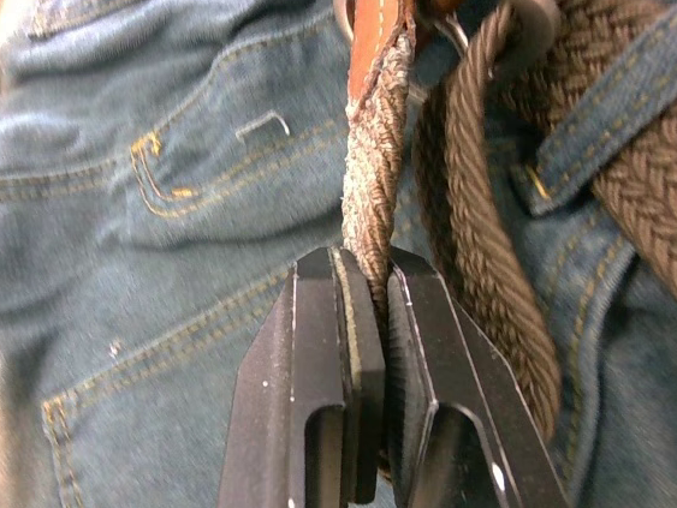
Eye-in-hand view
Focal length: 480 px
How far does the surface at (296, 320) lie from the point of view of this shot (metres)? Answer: Its depth is about 0.067 metres.
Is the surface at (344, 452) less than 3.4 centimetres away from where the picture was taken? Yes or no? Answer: No
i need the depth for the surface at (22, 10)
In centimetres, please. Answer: 23.6 centimetres.
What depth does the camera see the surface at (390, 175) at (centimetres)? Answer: The surface at (390, 175) sits about 8.1 centimetres away.
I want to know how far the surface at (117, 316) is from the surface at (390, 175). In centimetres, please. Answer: About 14.1 centimetres, straight-line.
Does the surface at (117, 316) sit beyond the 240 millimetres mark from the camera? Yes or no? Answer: No
